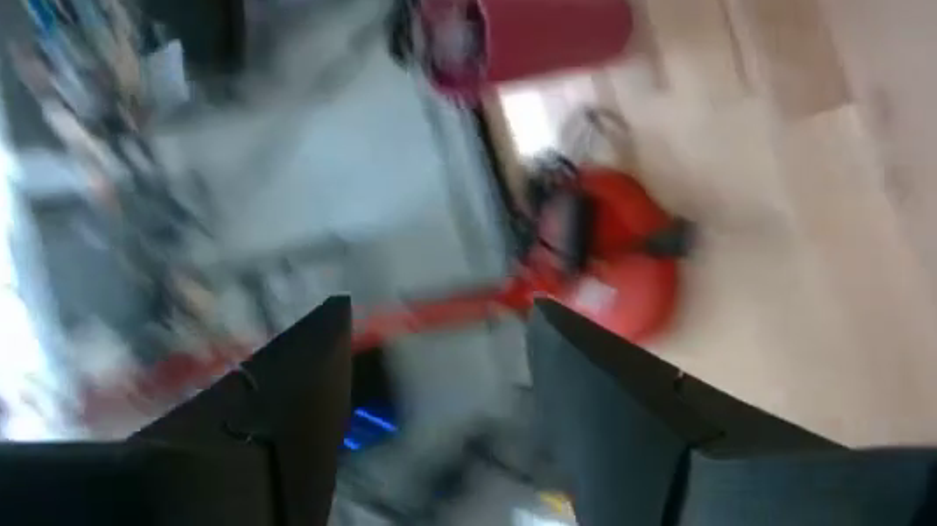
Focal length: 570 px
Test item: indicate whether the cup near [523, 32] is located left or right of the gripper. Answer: Right.
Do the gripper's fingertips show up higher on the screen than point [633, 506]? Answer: Yes.
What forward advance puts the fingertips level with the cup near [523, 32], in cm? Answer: 24.4 centimeters.
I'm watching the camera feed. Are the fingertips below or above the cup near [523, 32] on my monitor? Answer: Below.
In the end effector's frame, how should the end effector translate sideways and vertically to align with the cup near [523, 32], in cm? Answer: 6.0 centimeters to the right and 5.3 centimeters up.
